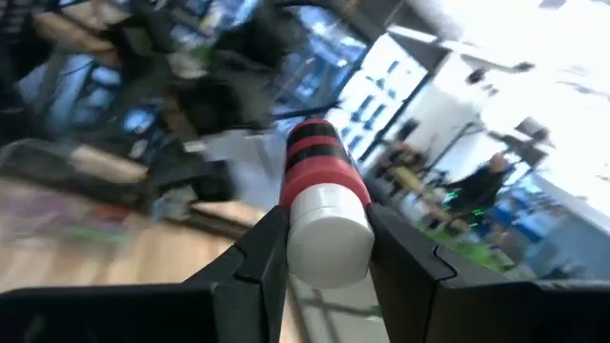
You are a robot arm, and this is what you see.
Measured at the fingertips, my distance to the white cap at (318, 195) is 1.7 centimetres.
